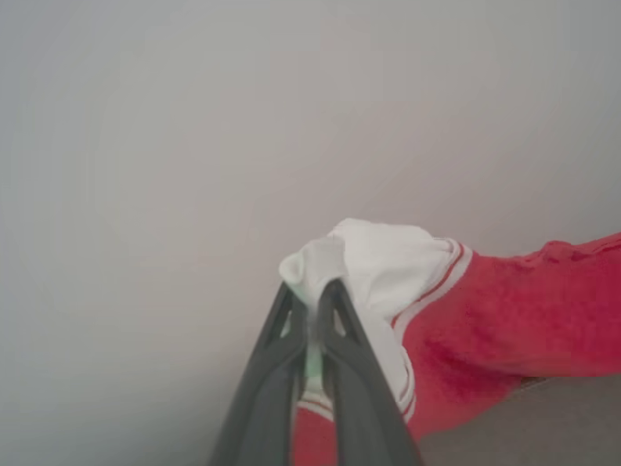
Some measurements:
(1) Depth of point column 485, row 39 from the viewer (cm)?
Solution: about 27.5cm
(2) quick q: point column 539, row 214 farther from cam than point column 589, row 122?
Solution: yes
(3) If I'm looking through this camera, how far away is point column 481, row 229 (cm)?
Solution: about 37.4cm
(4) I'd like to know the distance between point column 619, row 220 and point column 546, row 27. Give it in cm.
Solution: about 24.9cm
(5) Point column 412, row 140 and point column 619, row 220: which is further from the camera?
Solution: point column 619, row 220
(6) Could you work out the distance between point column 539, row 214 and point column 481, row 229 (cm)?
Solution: about 6.3cm
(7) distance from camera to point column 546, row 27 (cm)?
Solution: about 27.1cm
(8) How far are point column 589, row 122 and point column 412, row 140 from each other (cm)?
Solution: about 15.7cm
